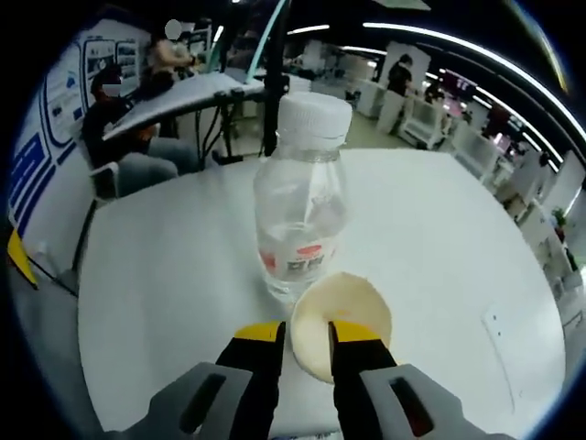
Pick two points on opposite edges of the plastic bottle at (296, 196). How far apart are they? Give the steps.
Real size ~ 5.2 cm
Edges: (254, 195), (346, 199)
Apparent size = sqrt((346 - 254)**2 + (199 - 195)**2) = 92 px
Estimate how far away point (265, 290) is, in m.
0.198
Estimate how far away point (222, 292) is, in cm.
18.9
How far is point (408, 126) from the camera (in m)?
2.094
